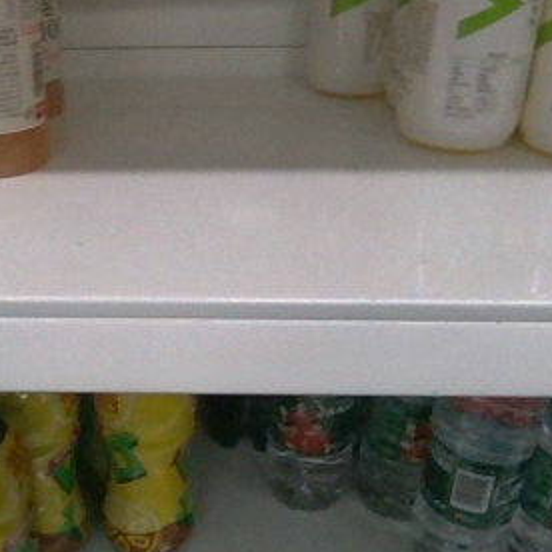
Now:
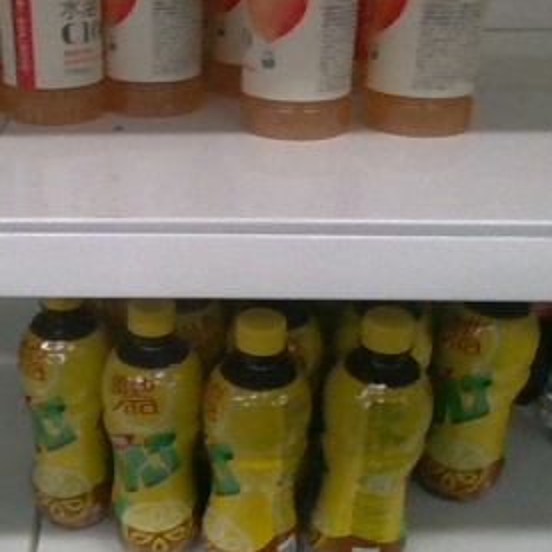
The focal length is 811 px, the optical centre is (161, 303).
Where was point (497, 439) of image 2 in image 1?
[171, 499]
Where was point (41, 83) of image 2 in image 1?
out of view
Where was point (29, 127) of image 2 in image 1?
out of view
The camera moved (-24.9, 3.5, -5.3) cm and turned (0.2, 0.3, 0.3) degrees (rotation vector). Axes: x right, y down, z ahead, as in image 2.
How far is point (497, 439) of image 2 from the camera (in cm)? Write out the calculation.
In image 1: (171, 499)
Lens distortion: small
Without the rotation = (171, 499) rotated by (-0.2, -0.3, -0.3) degrees = (168, 502)
Shift in x = 168 - 497 = -329 px
Pixels from centre = 168 - 161 = 7 px
Depth = (focal length * move right - pixels from centre * move ahead) / shift = (811 * (-24.9) - 7 * (-5.3)) / (-329) = (-20193.9 - (-37.1)) / (-329) = -20156.8 / (-329) = 61.3 cm
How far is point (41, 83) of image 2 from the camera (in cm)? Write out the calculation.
In image 1: out of view, so can't triangulate
Depth ≈ 48.2 cm
